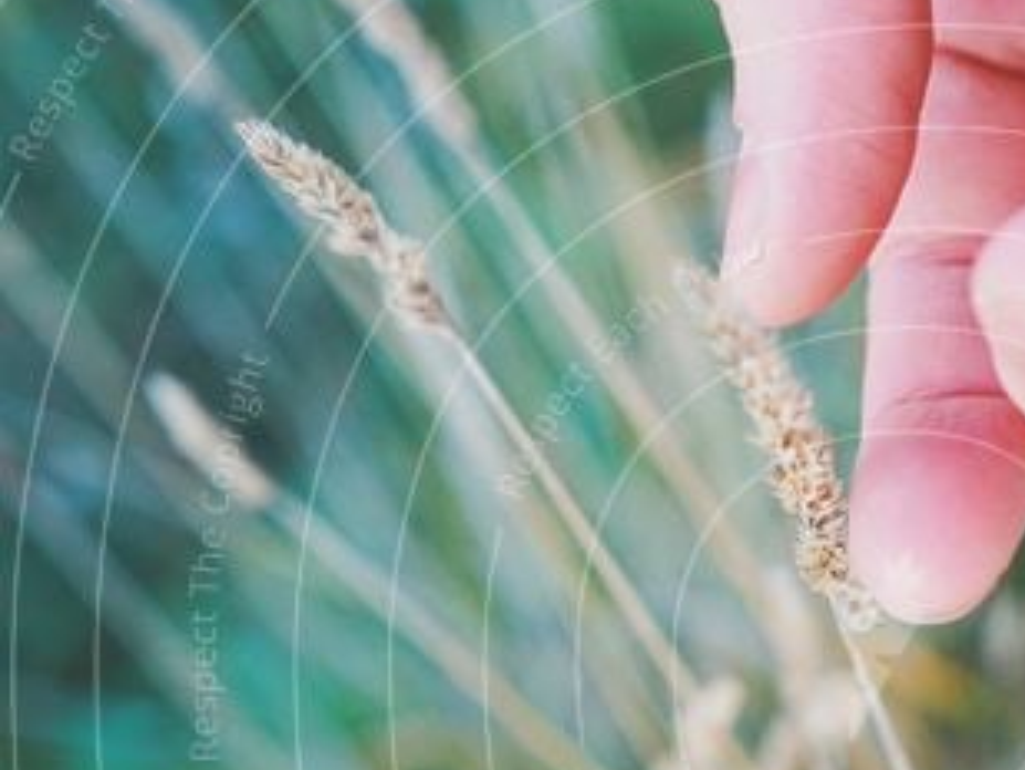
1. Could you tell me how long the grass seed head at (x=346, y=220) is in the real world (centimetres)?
2.8
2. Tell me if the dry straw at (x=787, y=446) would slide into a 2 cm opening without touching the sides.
yes
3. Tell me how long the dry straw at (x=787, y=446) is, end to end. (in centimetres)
4.0
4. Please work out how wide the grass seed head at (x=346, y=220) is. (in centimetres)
0.6
